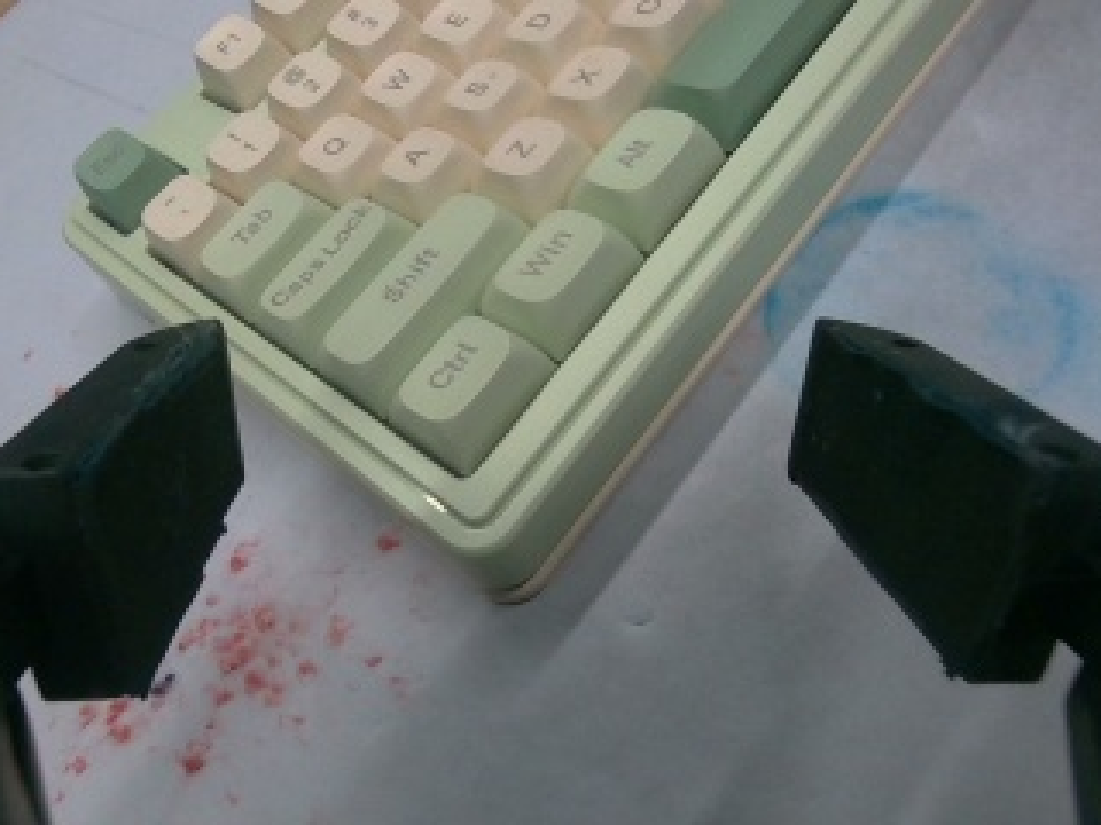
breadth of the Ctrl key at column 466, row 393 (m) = 0.017
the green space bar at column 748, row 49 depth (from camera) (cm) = 12.3
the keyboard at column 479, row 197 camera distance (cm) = 12.6
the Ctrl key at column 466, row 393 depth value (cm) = 11.0
